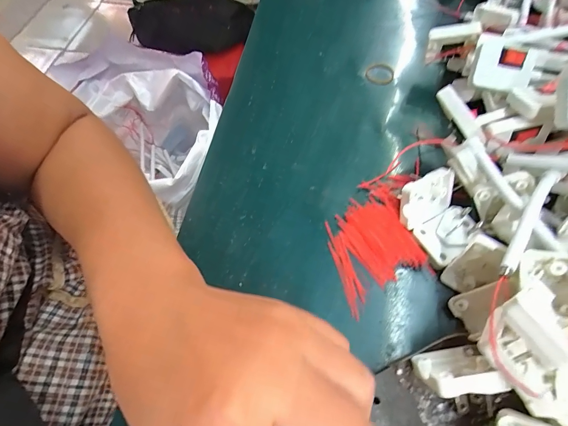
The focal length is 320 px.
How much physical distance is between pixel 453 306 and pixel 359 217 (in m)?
0.096

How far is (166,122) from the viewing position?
0.681m

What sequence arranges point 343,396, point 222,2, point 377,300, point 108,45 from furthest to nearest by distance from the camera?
point 222,2
point 108,45
point 377,300
point 343,396

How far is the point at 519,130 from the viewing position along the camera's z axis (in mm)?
258

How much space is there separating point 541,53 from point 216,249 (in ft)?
1.091

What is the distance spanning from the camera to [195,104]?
0.605 meters

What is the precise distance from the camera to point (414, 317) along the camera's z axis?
24.2 centimetres

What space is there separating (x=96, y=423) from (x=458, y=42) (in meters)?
0.480

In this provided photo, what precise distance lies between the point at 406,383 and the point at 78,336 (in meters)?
0.248

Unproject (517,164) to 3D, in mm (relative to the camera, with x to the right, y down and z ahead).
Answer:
(178, -37, 247)

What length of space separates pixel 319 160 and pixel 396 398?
0.660 feet

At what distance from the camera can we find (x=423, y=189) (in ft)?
0.860

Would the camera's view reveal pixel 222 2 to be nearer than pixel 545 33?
No

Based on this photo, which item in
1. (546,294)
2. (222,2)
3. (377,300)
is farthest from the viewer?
(222,2)

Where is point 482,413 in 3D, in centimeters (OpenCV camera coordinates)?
(12.5, 12.7, 20.4)

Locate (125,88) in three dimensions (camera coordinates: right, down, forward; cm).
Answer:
(-29.9, -23.5, 60.9)

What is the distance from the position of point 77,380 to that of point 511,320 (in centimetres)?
29.3

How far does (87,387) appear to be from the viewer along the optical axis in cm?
25.0

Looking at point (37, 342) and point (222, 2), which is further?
point (222, 2)

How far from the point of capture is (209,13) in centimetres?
72.7

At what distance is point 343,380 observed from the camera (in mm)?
136

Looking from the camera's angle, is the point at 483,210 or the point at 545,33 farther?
the point at 545,33

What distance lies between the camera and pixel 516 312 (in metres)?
0.161
